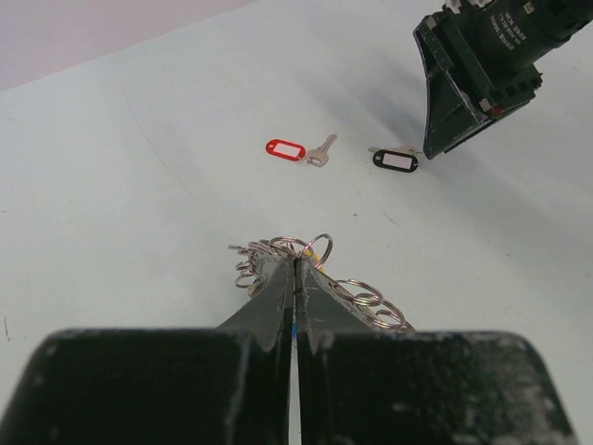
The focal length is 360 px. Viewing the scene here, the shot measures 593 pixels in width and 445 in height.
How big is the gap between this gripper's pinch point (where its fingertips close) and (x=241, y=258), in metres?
0.20

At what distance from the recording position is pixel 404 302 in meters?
0.31

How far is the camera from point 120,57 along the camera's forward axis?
54.5 centimetres

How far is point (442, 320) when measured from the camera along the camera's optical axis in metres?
0.30

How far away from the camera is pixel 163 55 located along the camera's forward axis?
54.1cm

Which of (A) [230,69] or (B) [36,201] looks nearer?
(B) [36,201]

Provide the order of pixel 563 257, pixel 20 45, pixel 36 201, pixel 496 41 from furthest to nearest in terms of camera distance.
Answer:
pixel 20 45 > pixel 36 201 > pixel 563 257 > pixel 496 41

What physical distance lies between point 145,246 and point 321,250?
0.17 m

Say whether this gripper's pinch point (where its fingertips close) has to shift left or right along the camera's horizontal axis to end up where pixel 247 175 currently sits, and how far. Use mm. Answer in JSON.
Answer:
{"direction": "left", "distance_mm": 55}

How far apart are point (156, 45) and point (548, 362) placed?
63.0cm

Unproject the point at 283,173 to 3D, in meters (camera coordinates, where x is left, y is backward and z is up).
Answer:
(0.018, -0.399, 0.057)

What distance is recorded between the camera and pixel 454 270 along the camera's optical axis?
1.062ft

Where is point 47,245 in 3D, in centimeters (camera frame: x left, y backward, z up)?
(25.7, -36.6, -2.0)

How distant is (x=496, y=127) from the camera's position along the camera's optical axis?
0.42 m

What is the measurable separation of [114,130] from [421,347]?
20.00 inches

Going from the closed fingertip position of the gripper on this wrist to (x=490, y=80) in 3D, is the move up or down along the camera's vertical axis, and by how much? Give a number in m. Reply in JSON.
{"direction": "up", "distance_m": 0.130}

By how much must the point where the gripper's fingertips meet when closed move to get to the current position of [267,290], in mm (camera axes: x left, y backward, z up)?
(8, 41, -2)

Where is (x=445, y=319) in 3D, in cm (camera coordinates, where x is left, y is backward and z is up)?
(-12.1, -30.0, -7.8)

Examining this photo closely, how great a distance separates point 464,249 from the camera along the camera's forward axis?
13.16 inches

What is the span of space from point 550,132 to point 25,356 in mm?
571

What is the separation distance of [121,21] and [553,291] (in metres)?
0.64

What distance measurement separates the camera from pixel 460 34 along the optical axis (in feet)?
0.93

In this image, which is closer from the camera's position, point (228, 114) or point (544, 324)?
point (544, 324)

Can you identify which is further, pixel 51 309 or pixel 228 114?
pixel 228 114

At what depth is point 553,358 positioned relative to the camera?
0.28 meters

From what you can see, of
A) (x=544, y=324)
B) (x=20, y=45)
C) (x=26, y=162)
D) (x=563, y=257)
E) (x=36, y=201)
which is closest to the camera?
(x=544, y=324)

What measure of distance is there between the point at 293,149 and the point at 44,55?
0.40m
